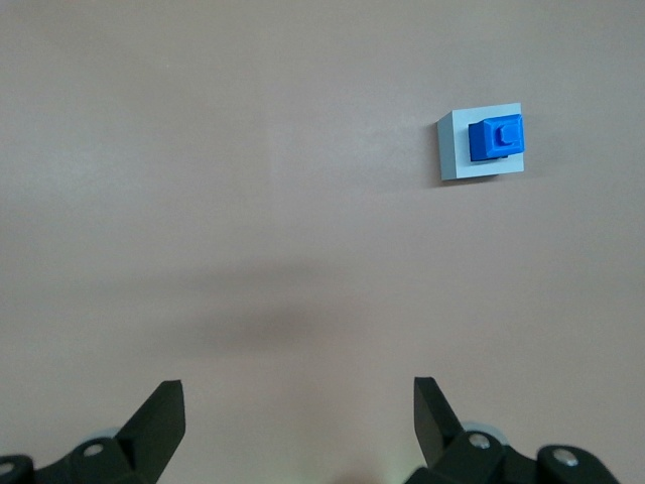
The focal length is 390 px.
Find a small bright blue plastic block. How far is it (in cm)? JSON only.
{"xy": [496, 136], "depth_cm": 46.0}
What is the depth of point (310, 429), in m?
0.657
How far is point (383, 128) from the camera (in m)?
0.594
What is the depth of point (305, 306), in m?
0.631
